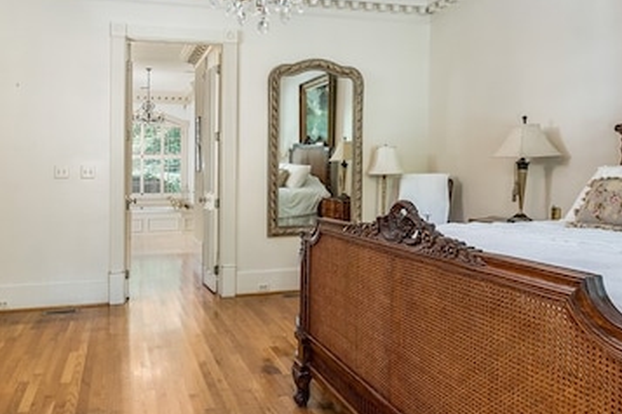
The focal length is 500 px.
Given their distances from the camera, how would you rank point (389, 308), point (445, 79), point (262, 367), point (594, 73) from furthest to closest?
point (445, 79) > point (594, 73) > point (262, 367) > point (389, 308)

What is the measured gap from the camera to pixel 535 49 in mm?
3922

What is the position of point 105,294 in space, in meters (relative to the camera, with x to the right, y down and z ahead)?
(-1.78, 0.76, 4.07)

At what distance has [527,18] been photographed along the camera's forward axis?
13.1 ft

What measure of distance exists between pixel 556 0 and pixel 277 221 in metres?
2.77

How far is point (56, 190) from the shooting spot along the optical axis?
12.8ft

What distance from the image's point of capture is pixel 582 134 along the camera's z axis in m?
3.61

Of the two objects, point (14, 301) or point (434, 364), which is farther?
point (14, 301)

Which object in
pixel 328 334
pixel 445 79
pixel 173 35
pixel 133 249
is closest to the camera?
pixel 328 334

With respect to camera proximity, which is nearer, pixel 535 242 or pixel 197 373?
pixel 535 242

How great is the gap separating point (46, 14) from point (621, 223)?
4153 mm

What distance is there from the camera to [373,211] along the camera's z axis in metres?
5.12

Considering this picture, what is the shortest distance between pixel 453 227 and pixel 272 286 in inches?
91.3

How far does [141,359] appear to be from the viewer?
117 inches

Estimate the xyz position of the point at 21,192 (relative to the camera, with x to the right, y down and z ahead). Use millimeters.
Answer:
(-2399, -121, 3782)

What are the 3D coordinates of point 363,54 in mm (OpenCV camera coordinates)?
(475, -1497, 4924)

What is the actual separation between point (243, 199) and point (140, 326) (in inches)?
59.9

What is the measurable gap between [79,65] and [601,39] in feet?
12.5

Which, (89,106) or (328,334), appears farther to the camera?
(89,106)

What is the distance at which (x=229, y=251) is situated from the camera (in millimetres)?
4511

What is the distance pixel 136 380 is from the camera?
2.67 meters

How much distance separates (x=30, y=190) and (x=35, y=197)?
71 mm

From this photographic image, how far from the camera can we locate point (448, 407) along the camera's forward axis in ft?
5.24
